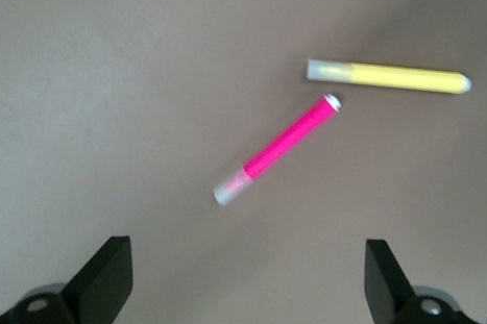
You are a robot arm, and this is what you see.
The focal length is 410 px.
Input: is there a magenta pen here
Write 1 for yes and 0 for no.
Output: 1
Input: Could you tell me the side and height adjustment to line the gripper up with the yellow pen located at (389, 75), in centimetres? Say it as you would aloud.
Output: right by ten centimetres, then up by six centimetres
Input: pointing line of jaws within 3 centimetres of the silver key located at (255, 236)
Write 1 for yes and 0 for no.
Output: not in frame
